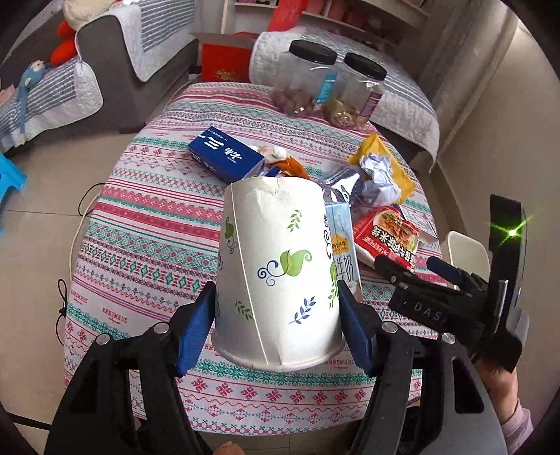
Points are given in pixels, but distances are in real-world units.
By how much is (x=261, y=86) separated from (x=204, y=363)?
0.55 m

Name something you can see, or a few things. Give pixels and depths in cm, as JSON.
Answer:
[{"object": "gripped paper cup", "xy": [276, 273], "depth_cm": 8.9}]

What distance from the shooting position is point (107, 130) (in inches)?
23.32

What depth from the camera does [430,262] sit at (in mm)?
219

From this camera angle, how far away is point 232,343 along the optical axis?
0.294 ft

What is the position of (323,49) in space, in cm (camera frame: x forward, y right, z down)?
(29.3, 9.0, -34.4)

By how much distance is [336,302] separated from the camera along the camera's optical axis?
9.9 centimetres

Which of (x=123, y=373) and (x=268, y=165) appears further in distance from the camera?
(x=268, y=165)

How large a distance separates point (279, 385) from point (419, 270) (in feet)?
0.94

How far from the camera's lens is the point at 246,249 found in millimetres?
92

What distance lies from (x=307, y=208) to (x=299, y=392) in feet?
0.74

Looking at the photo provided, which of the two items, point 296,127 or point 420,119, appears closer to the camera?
point 296,127

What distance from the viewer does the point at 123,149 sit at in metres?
0.61

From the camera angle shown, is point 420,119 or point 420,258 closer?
point 420,258

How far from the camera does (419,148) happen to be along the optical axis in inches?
20.60

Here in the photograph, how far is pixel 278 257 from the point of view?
0.294 ft

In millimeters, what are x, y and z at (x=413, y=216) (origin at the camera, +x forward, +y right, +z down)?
(328, 246, -27)

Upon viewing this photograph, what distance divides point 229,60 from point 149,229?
0.74 metres
